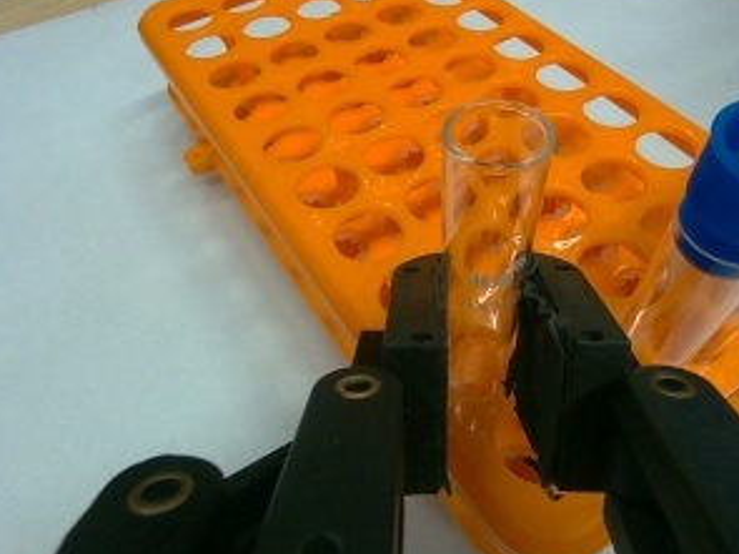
the uncapped tube at 492,209 z-depth ... 6.9 cm.
the point at 156,176 distance to camera ... 24.1 cm.
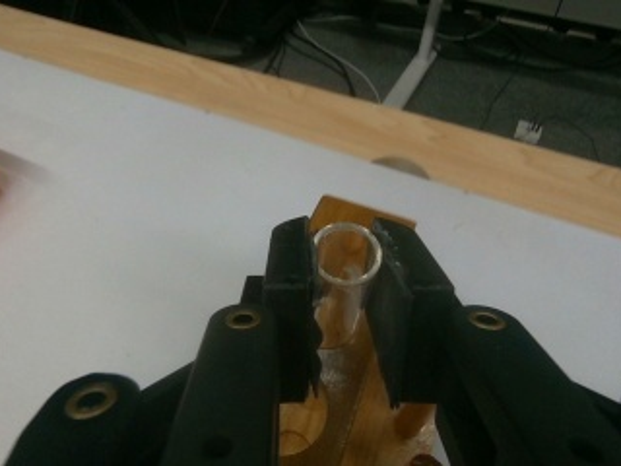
the wooden rack at 344,412 z-depth ... 9.0 cm.
the point at 80,32 distance to camera ... 44.8 cm.
